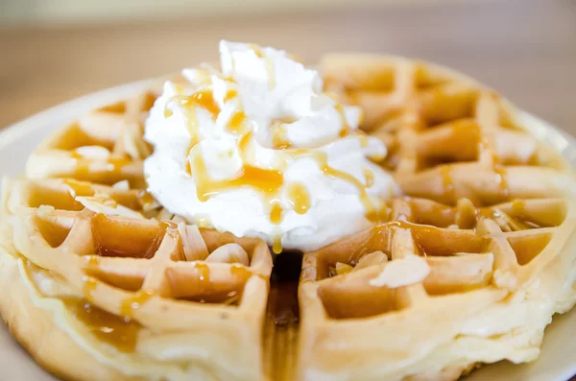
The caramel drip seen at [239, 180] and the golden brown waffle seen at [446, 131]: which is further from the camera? The golden brown waffle
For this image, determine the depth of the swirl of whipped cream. Roughly 24.1 centimetres
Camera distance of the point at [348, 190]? Roughly 24.9 centimetres
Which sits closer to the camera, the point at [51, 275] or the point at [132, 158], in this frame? The point at [51, 275]
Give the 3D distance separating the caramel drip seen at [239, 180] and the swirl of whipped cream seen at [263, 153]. Roughly 1.1 centimetres
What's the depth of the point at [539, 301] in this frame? Roughly 21.9 centimetres
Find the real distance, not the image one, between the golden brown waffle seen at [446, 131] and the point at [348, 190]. Roughly 6.2 centimetres
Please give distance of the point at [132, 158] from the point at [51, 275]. Roughly 7.0 centimetres
